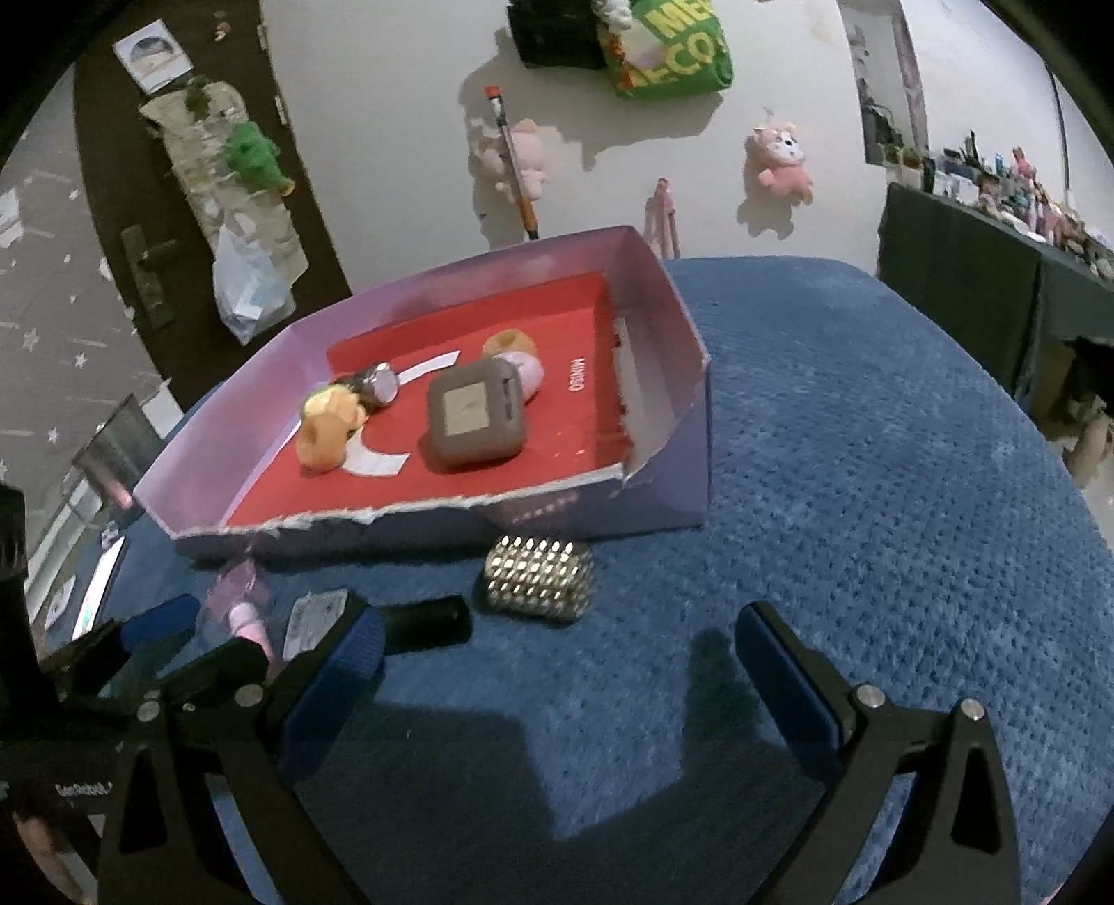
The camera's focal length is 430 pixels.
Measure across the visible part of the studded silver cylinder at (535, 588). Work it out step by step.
Physical span ≈ 2.6 cm
Edges: (533, 617), (540, 539)
Span in pixels = √((540 − 533)² + (617 − 539)²) = 78 px
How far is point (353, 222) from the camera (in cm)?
109.4
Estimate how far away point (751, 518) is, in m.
0.15
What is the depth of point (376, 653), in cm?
10.2
